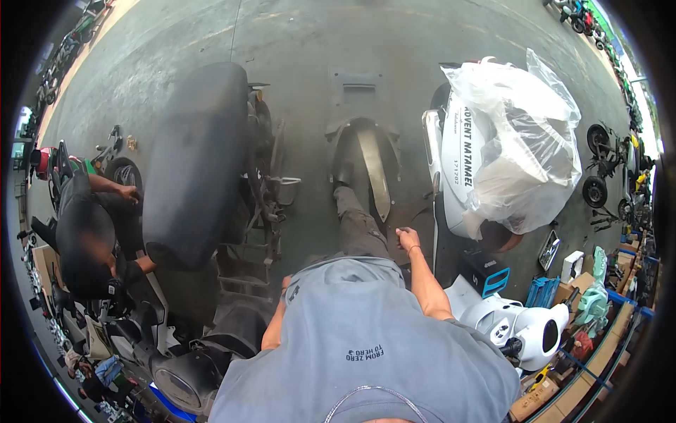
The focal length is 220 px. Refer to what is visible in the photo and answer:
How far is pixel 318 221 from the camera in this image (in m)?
1.317

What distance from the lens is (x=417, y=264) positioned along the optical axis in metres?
0.583

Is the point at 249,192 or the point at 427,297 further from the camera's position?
the point at 249,192

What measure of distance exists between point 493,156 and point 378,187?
34.66 inches

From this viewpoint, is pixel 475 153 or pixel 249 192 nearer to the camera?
pixel 475 153

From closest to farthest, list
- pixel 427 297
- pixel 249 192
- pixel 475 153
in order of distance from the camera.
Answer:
pixel 427 297 < pixel 475 153 < pixel 249 192

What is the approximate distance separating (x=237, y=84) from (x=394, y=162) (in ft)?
3.611

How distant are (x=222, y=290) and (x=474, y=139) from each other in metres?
1.468

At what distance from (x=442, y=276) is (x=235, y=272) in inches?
49.68

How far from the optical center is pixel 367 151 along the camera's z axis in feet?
4.448

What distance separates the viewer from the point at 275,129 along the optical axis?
998 millimetres

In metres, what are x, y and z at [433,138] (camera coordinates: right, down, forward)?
(0.520, -0.395, 1.071)

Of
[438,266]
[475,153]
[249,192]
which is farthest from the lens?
[438,266]

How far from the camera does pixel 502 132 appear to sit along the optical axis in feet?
1.590

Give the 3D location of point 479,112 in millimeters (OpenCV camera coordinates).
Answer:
(476, -332, 569)

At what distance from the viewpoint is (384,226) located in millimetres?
1419

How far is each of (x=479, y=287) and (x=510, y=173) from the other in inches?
28.05

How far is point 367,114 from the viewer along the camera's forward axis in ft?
4.406

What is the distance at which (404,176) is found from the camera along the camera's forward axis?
1.426 metres

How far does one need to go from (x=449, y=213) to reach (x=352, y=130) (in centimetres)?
77.8

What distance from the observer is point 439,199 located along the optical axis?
1.001 metres

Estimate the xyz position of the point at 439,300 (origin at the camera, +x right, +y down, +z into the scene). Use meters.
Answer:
(0.234, 0.209, 0.434)
